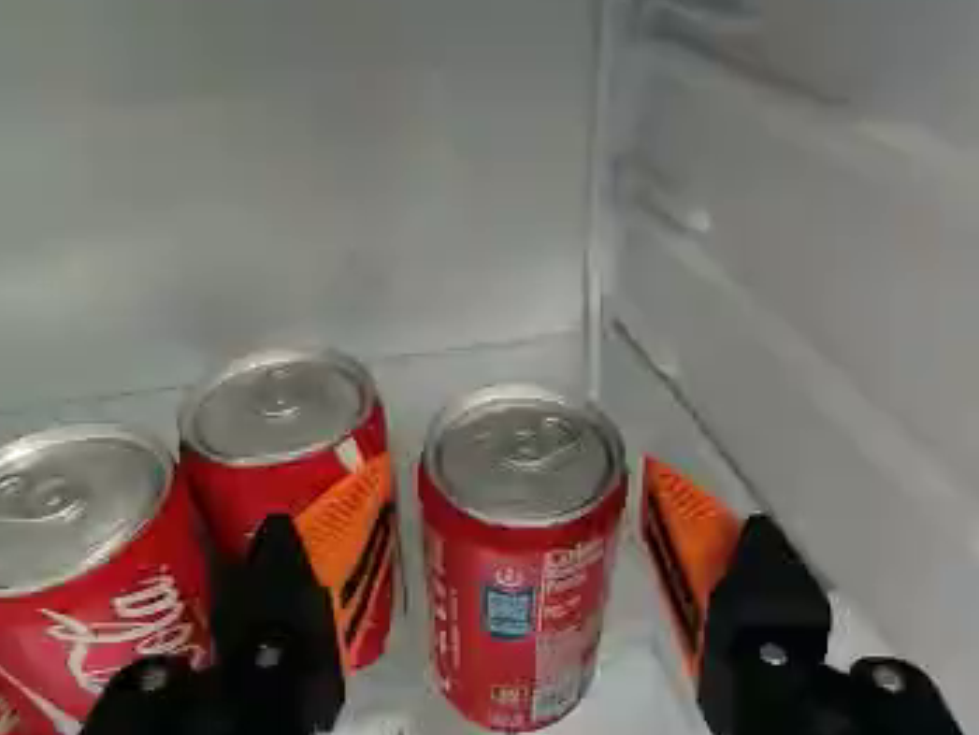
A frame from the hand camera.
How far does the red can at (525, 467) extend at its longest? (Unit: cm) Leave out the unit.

10.9

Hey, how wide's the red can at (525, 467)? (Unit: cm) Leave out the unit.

5.0

